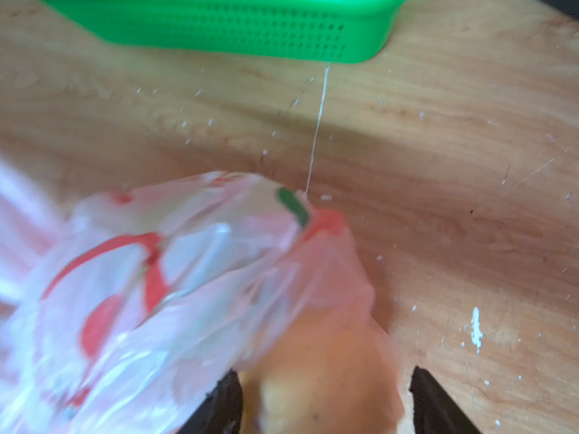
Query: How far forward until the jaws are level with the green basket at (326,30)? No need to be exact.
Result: 0.18 metres.
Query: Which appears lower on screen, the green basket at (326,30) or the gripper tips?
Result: The gripper tips.
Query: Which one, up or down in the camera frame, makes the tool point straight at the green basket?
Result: Up.
